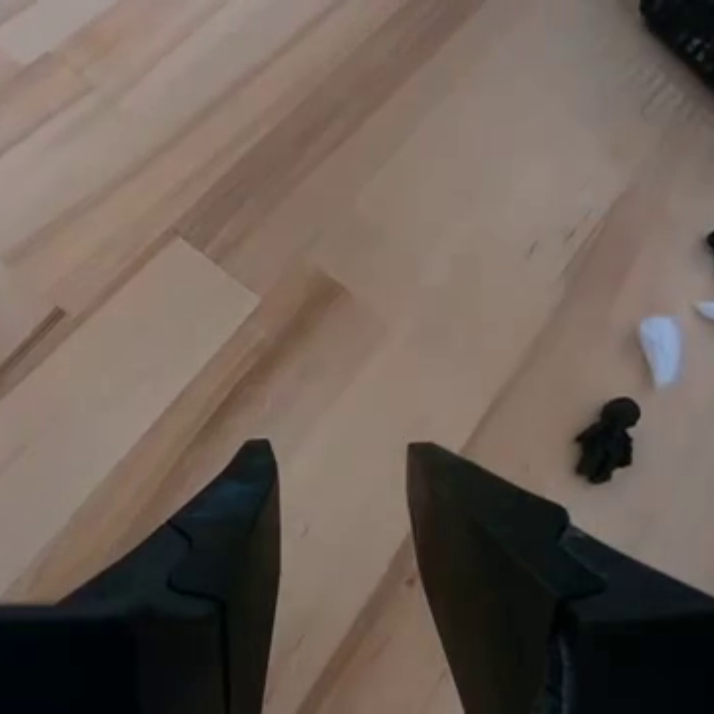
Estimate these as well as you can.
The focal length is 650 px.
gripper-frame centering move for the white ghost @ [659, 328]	right 14.0 cm and down 2.1 cm
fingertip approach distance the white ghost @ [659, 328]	15.7 cm
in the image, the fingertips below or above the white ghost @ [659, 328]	below
